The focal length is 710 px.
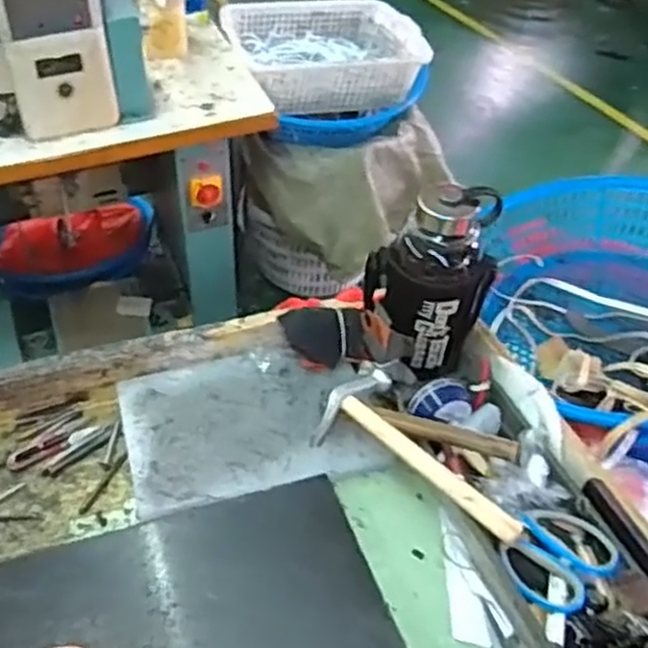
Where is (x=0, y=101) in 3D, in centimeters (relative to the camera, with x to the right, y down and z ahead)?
(-67.2, -46.4, 139.0)

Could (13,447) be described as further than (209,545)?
Yes

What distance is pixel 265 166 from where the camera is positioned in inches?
66.14

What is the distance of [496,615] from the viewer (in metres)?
0.729

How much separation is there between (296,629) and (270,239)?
1453mm

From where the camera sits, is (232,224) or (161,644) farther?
(232,224)

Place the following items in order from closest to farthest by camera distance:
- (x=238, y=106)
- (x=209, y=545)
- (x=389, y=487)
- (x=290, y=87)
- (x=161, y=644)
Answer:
(x=161, y=644), (x=209, y=545), (x=389, y=487), (x=238, y=106), (x=290, y=87)

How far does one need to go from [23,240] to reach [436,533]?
155.9cm

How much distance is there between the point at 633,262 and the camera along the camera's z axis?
137.3 centimetres

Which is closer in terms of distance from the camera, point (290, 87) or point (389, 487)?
point (389, 487)

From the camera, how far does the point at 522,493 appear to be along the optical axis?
2.579 ft

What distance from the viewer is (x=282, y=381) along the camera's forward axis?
0.904m

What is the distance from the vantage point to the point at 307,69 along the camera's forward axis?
5.374ft

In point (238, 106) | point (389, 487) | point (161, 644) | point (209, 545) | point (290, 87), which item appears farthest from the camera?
point (290, 87)

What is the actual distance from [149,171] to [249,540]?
48.98 inches

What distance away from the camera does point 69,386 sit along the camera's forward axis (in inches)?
34.42

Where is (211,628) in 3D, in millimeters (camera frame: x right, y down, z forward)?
(-112, 295, 689)

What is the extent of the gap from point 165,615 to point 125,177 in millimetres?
1287

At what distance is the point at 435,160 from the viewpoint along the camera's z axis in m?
1.821

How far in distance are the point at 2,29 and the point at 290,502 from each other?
1033mm

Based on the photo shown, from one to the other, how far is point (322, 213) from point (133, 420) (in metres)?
0.957

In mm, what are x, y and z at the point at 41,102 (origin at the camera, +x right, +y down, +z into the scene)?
(-559, -440, 1336)

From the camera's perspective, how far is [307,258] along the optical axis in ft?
6.528
